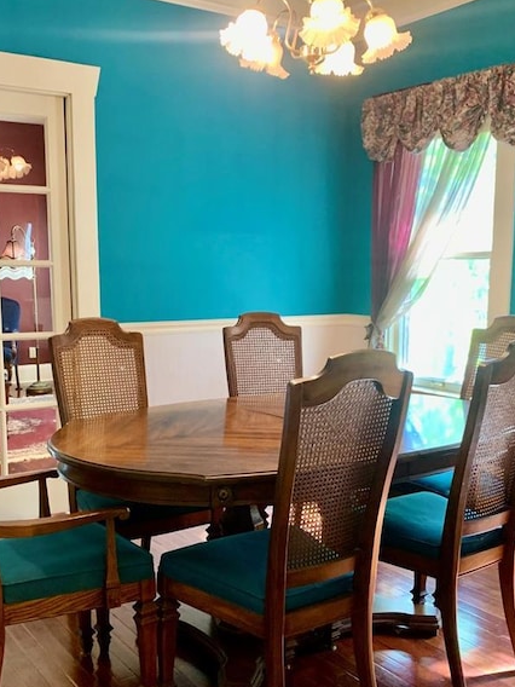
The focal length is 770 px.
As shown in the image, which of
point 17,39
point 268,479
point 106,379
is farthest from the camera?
point 17,39

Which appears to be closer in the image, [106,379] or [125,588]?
[125,588]

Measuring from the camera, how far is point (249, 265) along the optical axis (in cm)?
468

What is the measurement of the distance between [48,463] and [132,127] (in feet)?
6.05

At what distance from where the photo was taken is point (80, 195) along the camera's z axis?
4005 mm

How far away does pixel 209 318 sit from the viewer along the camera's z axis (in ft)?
14.8

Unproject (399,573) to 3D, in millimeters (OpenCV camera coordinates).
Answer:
(617, 1001, 3304)

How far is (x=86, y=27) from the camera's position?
4.01m

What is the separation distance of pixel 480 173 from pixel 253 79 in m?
1.43

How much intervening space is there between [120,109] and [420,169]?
1698 millimetres

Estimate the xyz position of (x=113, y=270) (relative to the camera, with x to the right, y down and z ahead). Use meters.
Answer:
(-0.78, -0.39, 4.15)

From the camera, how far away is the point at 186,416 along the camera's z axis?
9.26 feet

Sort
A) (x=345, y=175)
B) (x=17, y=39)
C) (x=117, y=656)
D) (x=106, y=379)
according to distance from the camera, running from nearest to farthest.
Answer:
(x=117, y=656) → (x=106, y=379) → (x=17, y=39) → (x=345, y=175)

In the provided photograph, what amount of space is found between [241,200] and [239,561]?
114 inches

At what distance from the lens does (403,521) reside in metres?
2.44

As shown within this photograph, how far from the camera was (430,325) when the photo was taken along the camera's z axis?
15.2ft

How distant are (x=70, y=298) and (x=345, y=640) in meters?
2.28

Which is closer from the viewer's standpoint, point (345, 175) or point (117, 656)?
point (117, 656)

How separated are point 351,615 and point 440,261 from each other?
2.77 meters

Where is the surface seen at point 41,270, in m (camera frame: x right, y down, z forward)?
(-1.12, -0.38, 4.00)

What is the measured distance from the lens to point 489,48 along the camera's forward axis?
159 inches

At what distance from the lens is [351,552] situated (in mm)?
2037

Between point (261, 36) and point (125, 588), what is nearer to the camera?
point (125, 588)
